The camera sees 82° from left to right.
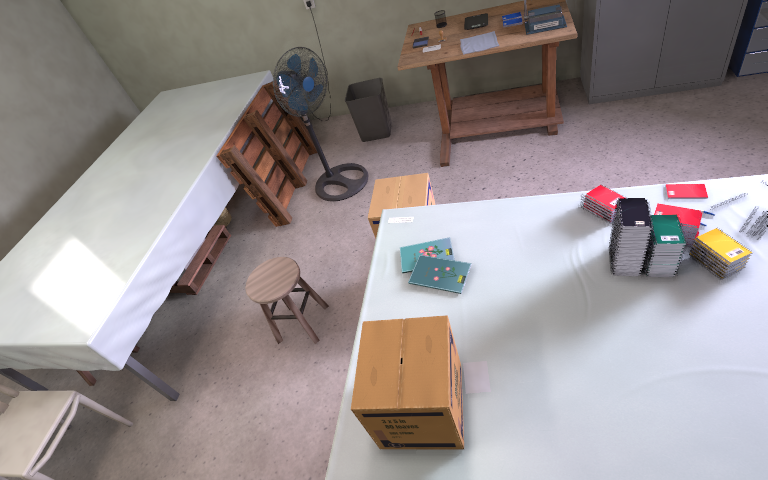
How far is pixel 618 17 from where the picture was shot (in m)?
3.002

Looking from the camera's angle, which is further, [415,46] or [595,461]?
[415,46]

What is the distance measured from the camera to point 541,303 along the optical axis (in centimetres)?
151.6

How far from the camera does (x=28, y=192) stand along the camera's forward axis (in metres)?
3.581

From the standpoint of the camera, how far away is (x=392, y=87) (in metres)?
4.108

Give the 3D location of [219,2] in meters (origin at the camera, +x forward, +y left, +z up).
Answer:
(3.764, 1.399, 2.020)

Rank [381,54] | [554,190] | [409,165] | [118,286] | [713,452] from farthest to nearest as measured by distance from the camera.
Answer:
1. [381,54]
2. [409,165]
3. [554,190]
4. [118,286]
5. [713,452]

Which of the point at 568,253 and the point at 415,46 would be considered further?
the point at 415,46

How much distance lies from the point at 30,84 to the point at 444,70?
3.413 meters

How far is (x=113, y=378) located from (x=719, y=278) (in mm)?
3191

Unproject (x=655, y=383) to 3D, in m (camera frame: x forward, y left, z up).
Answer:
(1.249, -0.766, -0.405)

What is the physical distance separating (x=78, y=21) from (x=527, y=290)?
15.438 feet

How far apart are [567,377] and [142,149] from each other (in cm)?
326.8

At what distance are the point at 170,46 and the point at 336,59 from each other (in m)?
1.580

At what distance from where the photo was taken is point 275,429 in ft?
7.459

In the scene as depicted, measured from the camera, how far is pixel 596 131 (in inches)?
127.68

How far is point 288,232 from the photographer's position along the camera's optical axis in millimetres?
3348

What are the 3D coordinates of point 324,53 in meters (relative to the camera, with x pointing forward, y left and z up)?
(3.961, 0.533, 1.670)

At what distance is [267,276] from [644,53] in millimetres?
3009

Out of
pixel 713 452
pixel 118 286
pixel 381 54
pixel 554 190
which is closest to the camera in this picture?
pixel 713 452

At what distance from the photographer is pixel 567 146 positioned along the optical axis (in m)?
3.211

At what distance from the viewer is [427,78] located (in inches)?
157.26

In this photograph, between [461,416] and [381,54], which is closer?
[461,416]
